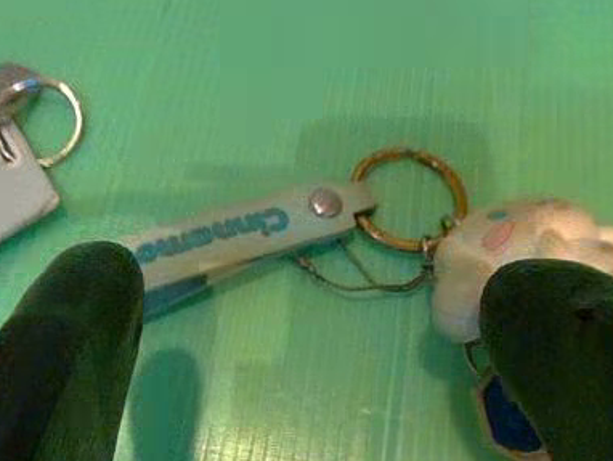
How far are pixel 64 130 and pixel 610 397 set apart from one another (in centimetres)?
12.4

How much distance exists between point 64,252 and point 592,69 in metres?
0.124

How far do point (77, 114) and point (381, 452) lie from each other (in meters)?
0.100

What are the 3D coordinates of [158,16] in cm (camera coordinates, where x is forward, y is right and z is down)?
(16.3, -3.8, -5.4)

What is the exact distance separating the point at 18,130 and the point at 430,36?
100mm

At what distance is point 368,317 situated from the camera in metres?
0.127

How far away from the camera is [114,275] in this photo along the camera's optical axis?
0.289ft

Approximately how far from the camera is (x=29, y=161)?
0.467 ft

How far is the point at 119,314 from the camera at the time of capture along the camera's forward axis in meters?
0.084

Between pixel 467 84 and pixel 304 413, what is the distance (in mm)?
83

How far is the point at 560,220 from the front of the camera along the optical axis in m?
0.123

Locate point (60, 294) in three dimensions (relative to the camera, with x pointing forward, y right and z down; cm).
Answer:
(7.9, -3.1, 0.8)

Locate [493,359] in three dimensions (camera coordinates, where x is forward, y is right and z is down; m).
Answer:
(0.107, 0.030, 0.021)

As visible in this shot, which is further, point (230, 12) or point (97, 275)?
point (230, 12)

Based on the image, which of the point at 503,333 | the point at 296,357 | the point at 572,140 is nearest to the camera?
the point at 503,333

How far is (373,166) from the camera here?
14.2 centimetres

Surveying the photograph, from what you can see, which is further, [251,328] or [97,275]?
[251,328]

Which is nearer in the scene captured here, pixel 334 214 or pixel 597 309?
pixel 597 309

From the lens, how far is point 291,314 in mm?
128

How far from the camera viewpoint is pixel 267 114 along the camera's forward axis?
5.85 inches

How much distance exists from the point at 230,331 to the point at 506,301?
0.053 meters

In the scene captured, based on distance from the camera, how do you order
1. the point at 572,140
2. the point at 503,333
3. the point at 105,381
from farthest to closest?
the point at 572,140, the point at 503,333, the point at 105,381

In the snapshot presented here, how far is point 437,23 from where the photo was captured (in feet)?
0.523
